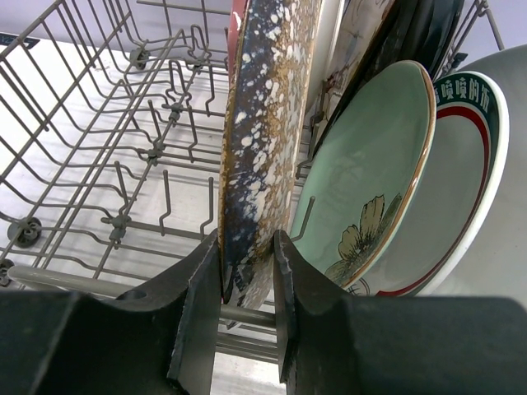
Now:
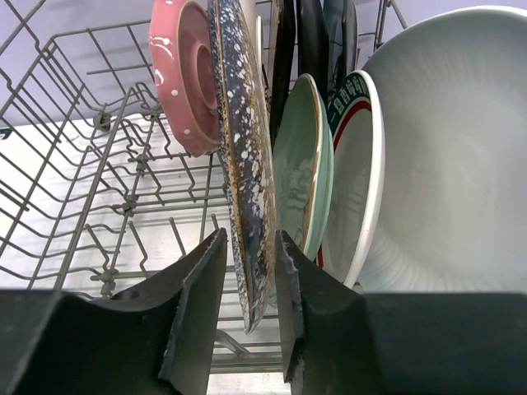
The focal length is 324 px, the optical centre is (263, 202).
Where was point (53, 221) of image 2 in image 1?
[69, 149]
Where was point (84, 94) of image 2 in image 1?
[128, 23]
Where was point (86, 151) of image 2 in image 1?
[118, 85]
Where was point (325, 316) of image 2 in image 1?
on the gripper
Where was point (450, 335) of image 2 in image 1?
on the gripper
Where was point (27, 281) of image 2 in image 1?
[31, 206]
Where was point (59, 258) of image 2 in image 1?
[69, 190]
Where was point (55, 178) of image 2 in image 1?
[79, 105]
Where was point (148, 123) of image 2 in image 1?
[190, 73]
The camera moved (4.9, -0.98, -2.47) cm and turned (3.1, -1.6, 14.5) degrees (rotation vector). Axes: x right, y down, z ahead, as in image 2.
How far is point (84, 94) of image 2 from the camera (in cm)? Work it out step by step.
Match in image 1: (128, 23)
Lens distortion: small
With the camera's turn undone = (128, 23) rotated by (-3.1, 1.6, -14.5) degrees = (105, 84)
Shift in x = 105 - 84 = 21 px
Pixels from centre = 105 - 263 = -158 px
Depth = (focal length * move right - pixels from centre * move ahead) / shift = (324 * 4.9 - (-158) * (-2.47)) / 21 = (1587.6 - 390.26) / 21 = 1197.34 / 21 = 57.0 cm
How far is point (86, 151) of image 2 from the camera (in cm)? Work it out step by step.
Match in image 1: (118, 85)
Lens distortion: small
With the camera's turn undone = (118, 85) rotated by (-3.1, 1.6, -14.5) degrees = (109, 143)
Shift in x = 109 - 86 = 23 px
Pixels from centre = 109 - 263 = -154 px
Depth = (focal length * move right - pixels from centre * move ahead) / shift = (324 * 4.9 - (-154) * (-2.47)) / 23 = (1587.6 - 380.38) / 23 = 1207.22 / 23 = 52.5 cm
